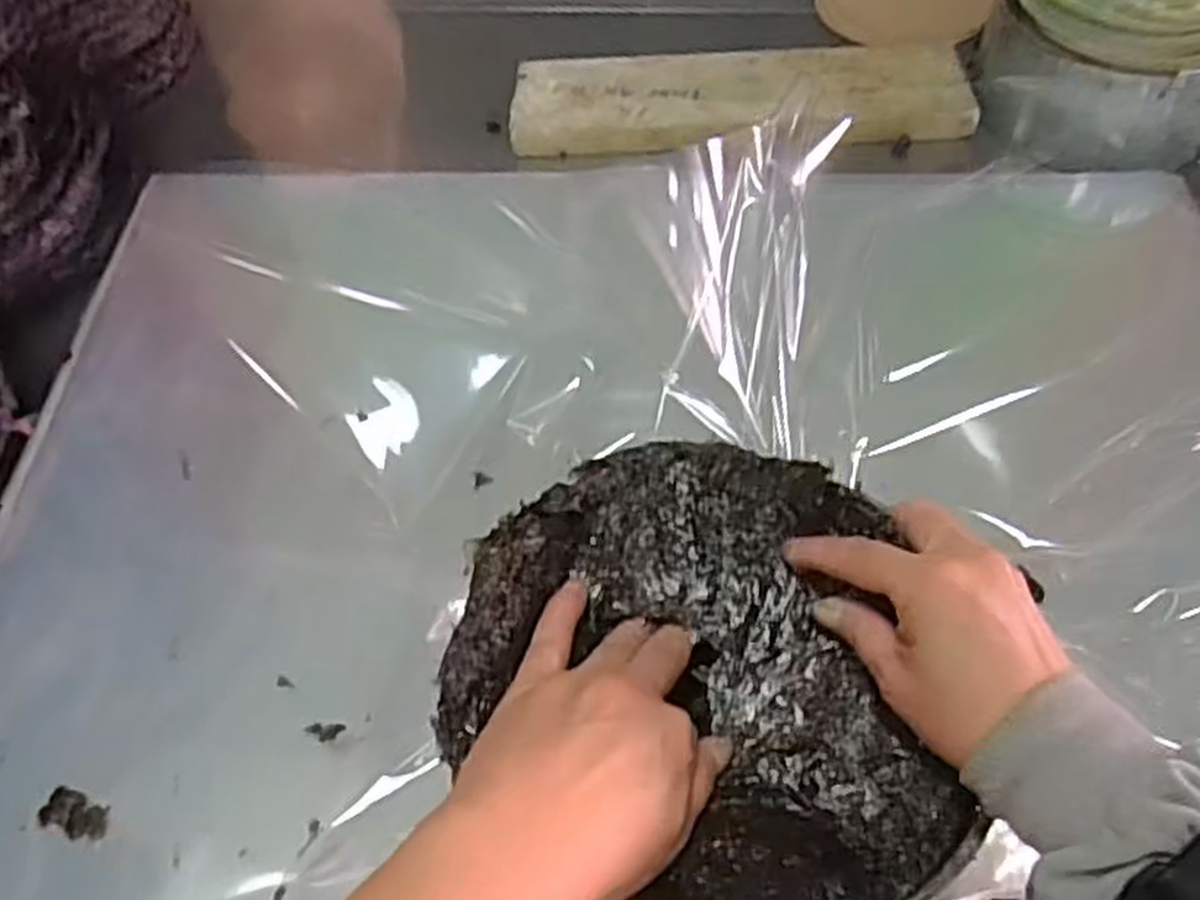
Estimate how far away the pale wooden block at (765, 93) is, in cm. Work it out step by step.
Edge pixels: (507, 111), (973, 90)
Actual size ≈ 34.9 cm
Size in pixels = √((973 - 507)² + (111 - 90)²) = 466 px
Focal length ≈ 960 px
Depth = focal length · actual size / size in pixels = 960 · 34.9 / 466 = 71.9 cm
